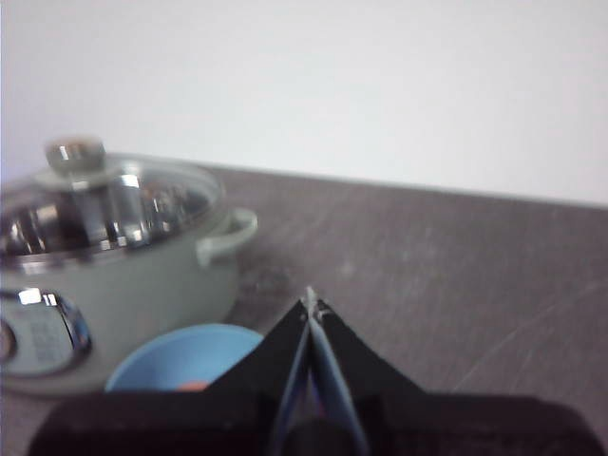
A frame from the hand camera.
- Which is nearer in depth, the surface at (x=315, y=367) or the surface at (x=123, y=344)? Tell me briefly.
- The surface at (x=315, y=367), I think.
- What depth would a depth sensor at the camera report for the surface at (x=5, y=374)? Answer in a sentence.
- The surface at (x=5, y=374) sits about 315 mm away.
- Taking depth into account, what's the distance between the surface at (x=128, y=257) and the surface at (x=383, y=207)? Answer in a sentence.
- They're about 495 mm apart.
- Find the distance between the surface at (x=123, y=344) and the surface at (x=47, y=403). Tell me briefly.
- roughly 95 mm
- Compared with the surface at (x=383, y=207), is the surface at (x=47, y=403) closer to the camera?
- yes
